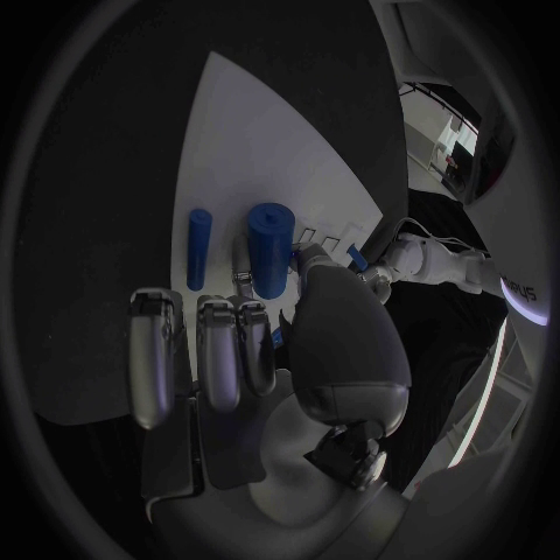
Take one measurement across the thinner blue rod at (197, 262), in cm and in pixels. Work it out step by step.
Physical size ≈ 4.9 cm
Edges: (196, 291), (200, 209)
Size in pixels = √((200 - 196)² + (291 - 209)²) = 82 px
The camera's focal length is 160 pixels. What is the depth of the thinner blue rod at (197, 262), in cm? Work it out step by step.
Depth = focal length × physical size / size in pixels = 160 × 4.9 / 82 = 9.6 cm
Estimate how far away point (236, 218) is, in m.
0.113
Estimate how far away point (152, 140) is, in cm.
5.3
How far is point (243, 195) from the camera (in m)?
0.104
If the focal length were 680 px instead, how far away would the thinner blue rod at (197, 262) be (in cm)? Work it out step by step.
Depth = focal length × physical size / size in pixels = 680 × 4.9 / 82 = 40.6 cm
